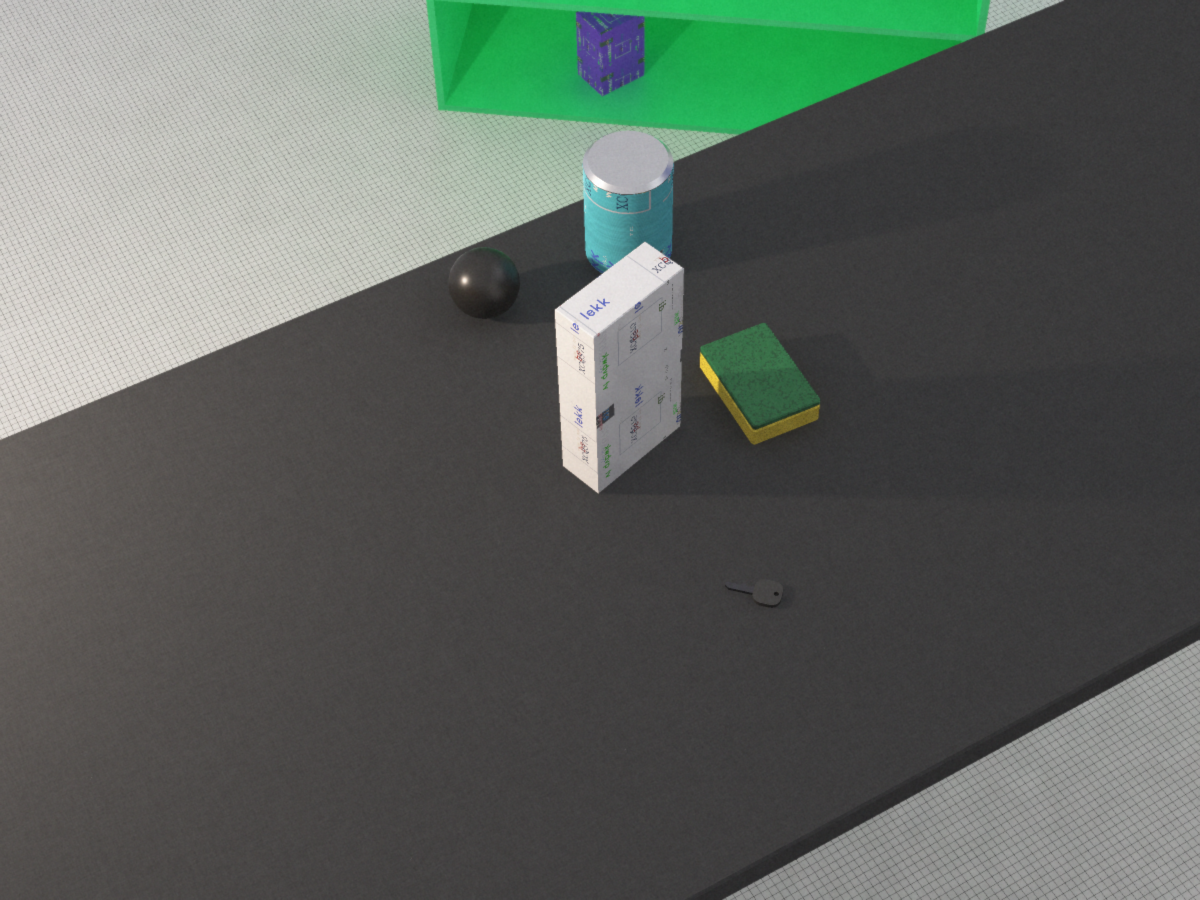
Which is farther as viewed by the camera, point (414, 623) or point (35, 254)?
point (35, 254)

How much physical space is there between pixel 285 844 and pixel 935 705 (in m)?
0.469

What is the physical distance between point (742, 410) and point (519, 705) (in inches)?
11.99

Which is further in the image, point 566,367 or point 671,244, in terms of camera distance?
point 671,244

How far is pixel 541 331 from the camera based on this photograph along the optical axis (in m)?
1.633

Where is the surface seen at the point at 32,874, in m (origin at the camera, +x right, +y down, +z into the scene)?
(-0.387, 0.289, 1.338)

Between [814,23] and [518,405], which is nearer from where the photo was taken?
[518,405]

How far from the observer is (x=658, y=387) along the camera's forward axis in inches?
59.09

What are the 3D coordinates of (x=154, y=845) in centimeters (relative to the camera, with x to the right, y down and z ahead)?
(-30.6, 27.2, 135.0)

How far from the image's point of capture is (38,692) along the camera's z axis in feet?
4.681

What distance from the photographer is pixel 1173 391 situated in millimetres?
1581

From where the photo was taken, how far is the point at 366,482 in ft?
5.050

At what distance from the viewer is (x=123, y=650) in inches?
56.99

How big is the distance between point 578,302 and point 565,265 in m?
0.280

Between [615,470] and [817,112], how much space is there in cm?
45.7

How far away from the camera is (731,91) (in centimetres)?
287.1

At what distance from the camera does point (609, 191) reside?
1583mm
